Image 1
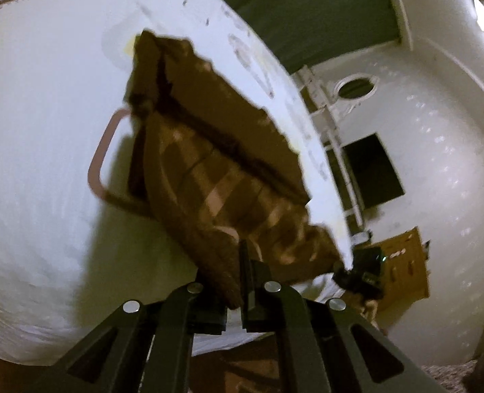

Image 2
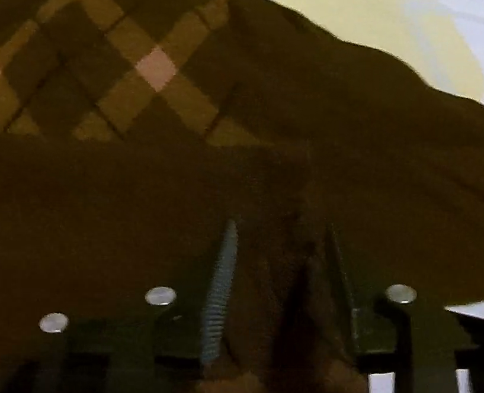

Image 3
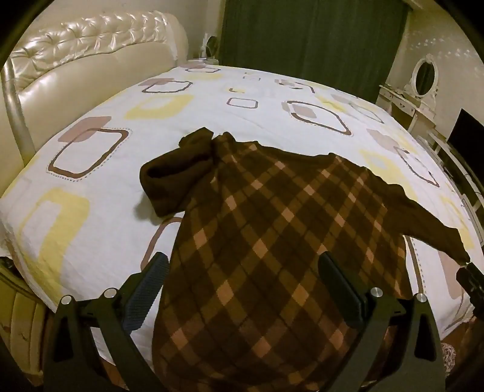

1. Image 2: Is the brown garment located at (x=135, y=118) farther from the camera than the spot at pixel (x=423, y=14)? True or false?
false
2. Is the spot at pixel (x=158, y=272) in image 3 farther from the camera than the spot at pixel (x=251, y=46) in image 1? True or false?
false
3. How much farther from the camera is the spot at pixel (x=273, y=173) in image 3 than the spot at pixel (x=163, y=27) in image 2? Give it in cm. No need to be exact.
17
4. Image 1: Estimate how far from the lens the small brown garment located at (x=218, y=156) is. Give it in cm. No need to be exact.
23
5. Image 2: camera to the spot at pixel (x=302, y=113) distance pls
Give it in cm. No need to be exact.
16
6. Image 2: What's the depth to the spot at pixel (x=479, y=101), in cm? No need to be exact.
22
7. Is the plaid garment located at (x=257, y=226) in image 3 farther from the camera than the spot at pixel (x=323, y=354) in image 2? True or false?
true
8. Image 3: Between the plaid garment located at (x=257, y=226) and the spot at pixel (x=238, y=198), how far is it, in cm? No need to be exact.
5
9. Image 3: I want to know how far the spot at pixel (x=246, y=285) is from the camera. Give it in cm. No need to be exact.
19
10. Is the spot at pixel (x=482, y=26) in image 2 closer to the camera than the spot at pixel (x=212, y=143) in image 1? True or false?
false
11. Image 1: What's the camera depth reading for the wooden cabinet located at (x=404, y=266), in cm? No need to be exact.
129
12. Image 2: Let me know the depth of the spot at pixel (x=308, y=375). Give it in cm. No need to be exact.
13
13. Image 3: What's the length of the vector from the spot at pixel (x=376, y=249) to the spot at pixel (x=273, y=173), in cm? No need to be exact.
23
